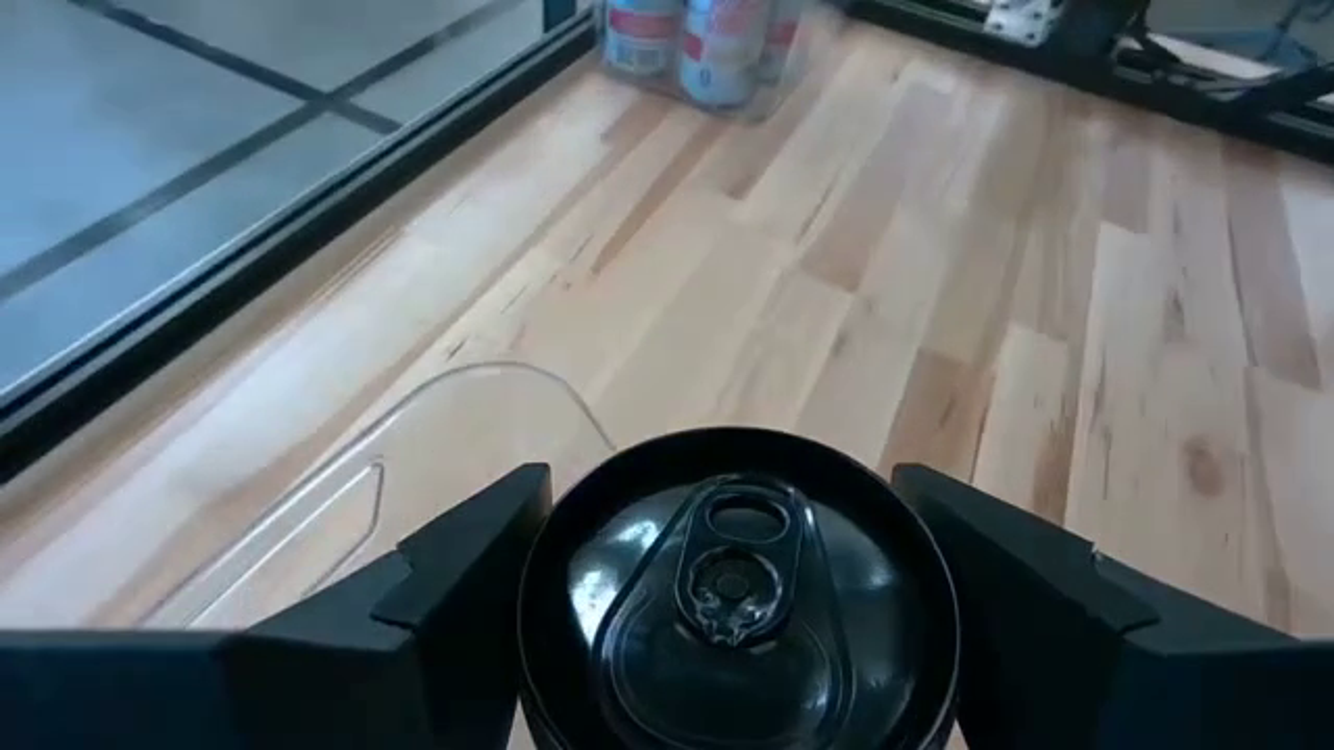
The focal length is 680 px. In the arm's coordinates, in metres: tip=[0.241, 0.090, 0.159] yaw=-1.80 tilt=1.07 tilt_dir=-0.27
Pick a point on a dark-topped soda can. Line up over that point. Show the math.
Dark-topped soda can: at (730, 594)
Spot straight below the gripper: (734, 498)
Gap right in the picture ≈ -0.004 m
Gap up in the picture ≈ -0.023 m
Picture right, in the arm's axes = (cos(yaw), sin(yaw)) = (cos(-1.80), sin(-1.80)) = (-0.227, -0.974)
Picture up, in the arm's axes = (-sin(yaw), cos(yaw)) = (0.974, -0.227)
Move = gap right × picture right + gap up × picture up = -0.004 × (-0.227, -0.974) + (-0.023) × (0.974, -0.227) = (-0.021, 0.009) m
New position = tip + move = (0.241, 0.090) + (-0.021, 0.009) = (0.220, 0.099) m
Length of the move = √((-0.021)² + 0.009²) = 0.023 m
Lined up already (within 0.02 m)? 0.023 ≥ 0.02, so no
